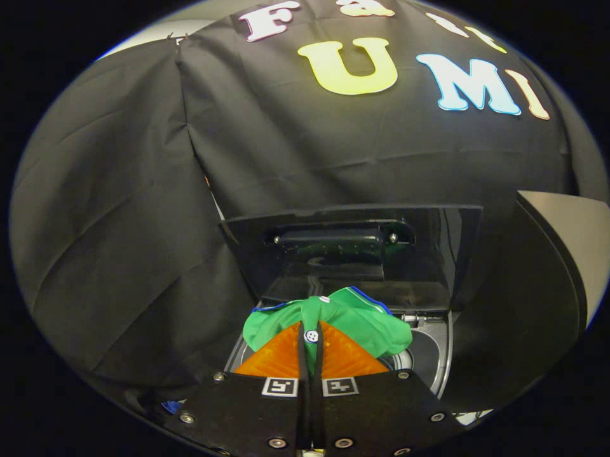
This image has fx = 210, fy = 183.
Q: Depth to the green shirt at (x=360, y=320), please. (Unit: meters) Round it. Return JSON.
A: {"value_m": 0.13}
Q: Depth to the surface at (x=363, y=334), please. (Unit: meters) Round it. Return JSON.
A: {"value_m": 0.12}
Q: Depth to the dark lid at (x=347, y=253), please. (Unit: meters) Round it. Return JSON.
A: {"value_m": 0.25}
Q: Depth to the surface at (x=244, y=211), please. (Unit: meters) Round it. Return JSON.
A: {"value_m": 0.72}
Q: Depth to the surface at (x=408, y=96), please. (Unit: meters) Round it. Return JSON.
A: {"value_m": 0.47}
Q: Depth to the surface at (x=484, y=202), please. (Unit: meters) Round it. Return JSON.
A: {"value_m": 0.54}
